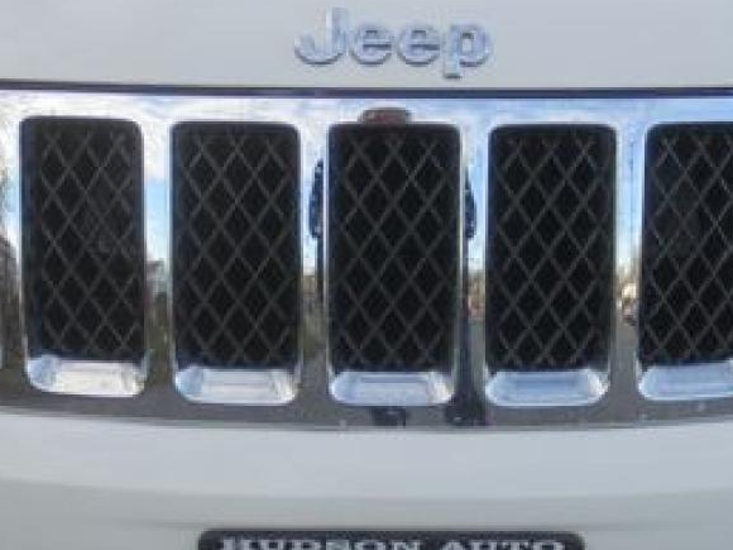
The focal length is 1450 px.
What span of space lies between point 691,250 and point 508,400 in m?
0.25

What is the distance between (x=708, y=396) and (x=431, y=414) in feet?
0.96

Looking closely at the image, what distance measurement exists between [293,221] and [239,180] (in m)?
0.07

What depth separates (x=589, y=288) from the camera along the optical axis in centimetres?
153

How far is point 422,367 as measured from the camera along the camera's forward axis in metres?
1.53

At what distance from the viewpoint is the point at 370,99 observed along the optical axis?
1.46 metres

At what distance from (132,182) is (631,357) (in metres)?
0.55

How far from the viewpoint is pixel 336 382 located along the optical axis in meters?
1.52

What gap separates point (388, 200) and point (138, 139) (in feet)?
0.87

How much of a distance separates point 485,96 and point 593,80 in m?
0.11

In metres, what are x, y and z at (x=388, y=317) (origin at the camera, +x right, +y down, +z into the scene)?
(0.02, 0.04, 1.53)

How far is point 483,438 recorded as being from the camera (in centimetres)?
150

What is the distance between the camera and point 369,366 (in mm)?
1533

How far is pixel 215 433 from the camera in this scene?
1505mm

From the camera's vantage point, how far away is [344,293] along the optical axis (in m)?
1.52

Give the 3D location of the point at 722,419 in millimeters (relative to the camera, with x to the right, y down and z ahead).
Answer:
(371, 150, 1515)

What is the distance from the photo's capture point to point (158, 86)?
147cm

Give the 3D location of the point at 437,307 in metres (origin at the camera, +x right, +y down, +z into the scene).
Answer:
(0.08, 0.03, 1.53)
